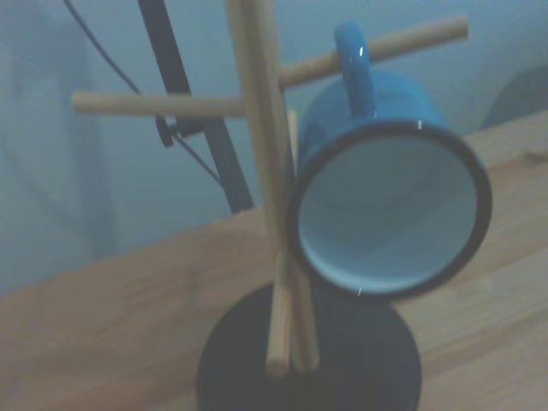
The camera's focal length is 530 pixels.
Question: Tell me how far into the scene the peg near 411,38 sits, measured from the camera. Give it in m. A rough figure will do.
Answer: 0.22

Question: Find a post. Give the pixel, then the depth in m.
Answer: 265,171, 0.27 m

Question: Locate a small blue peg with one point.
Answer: No small blue peg in view

